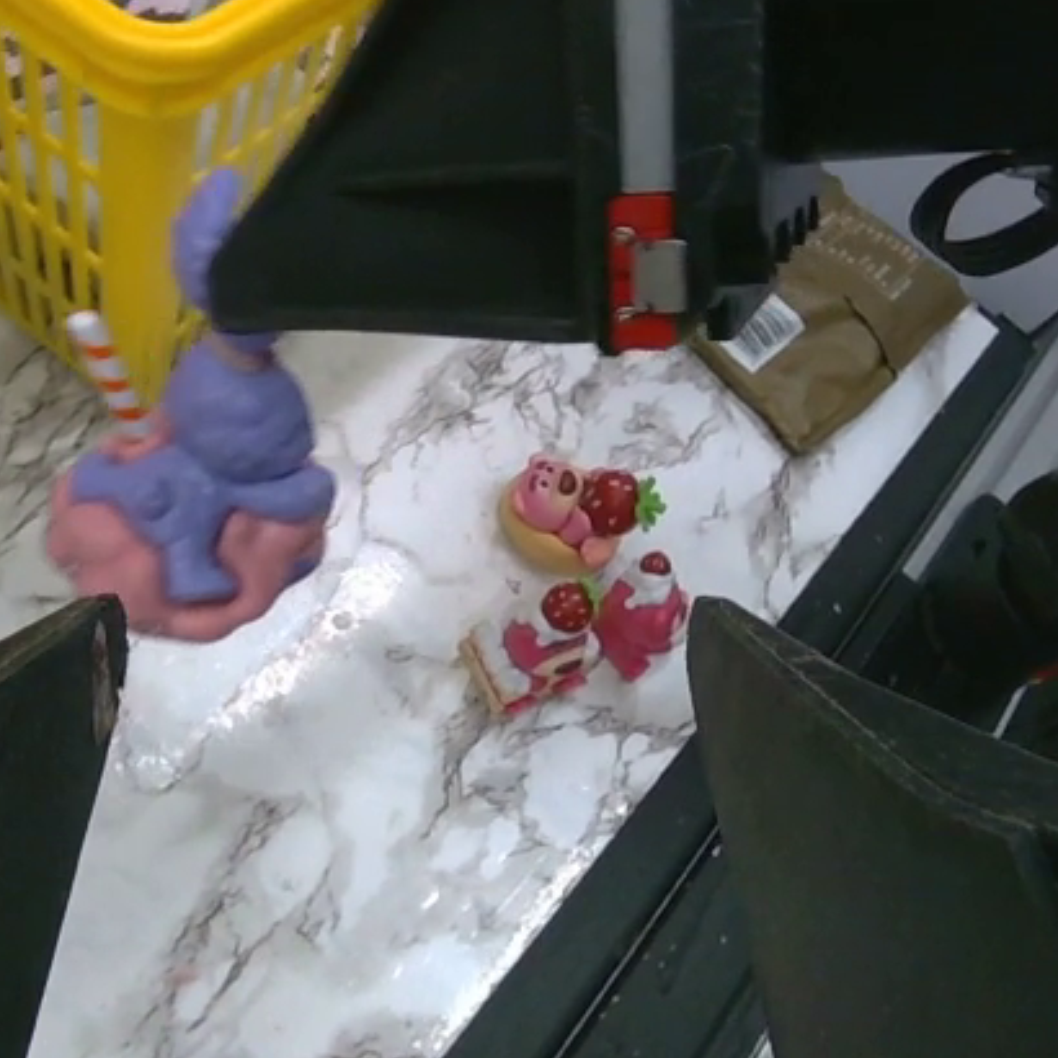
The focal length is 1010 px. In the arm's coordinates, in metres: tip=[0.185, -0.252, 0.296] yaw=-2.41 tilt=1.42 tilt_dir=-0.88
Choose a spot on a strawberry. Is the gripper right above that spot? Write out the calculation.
Strawberry: at (620, 499)
Where the gripper would land: (237, 916)
Gap right in the picture ≈ 0.152 m
Gap up in the picture ≈ 0.178 m
Picture right, in the arm's axes = (cos(yaw), sin(yaw)) = (cos(-2.41), sin(-2.41)) = (-0.744, -0.668)
Picture up, in the arm's axes = (-sin(yaw), cos(yaw)) = (0.668, -0.744)
Move = gap right × picture right + gap up × picture up = 0.152 × (-0.744, -0.668) + 0.178 × (0.668, -0.744) = (0.006, -0.234) m
Goal = tip + move = (0.185, -0.252) + (0.006, -0.234) = (0.191, -0.486) m
Distance to move = √(0.006² + (-0.234)²) = 0.234 m
Lined up (within 0.02 m)? 0.234 ≥ 0.02, so no
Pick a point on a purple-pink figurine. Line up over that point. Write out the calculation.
Purple-pink figurine: at (194, 522)
Where the gripper would land: (237, 916)
Gap right in the picture ≈ -0.032 m
Gap up in the picture ≈ 0.044 m
Picture right, in the arm's axes = (cos(yaw), sin(yaw)) = (cos(-2.41), sin(-2.41)) = (-0.744, -0.668)
Picture up, in the arm's axes = (-sin(yaw), cos(yaw)) = (0.668, -0.744)
Move = gap right × picture right + gap up × picture up = -0.032 × (-0.744, -0.668) + 0.044 × (0.668, -0.744) = (0.053, -0.011) m
Goal = tip + move = (0.185, -0.252) + (0.053, -0.011) = (0.238, -0.263) m
Distance to move = √(0.053² + (-0.011)²) = 0.054 m
Already lined up (within 0.02 m)? 0.054 ≥ 0.02, so no
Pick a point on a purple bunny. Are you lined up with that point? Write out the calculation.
Purple bunny: at (241, 421)
Where the gripper would land: (237, 916)
Gap right in the picture ≈ -0.026 m
Gap up in the picture ≈ 0.060 m
Picture right, in the arm's axes = (cos(yaw), sin(yaw)) = (cos(-2.41), sin(-2.41)) = (-0.744, -0.668)
Picture up, in the arm's axes = (-sin(yaw), cos(yaw)) = (0.668, -0.744)
Move = gap right × picture right + gap up × picture up = -0.026 × (-0.744, -0.668) + 0.060 × (0.668, -0.744) = (0.059, -0.027) m
Goal = tip + move = (0.185, -0.252) + (0.059, -0.027) = (0.244, -0.279) m
Distance to move = √(0.059² + (-0.027)²) = 0.065 m
Lined up (within 0.02 m)? 0.065 ≥ 0.02, so no
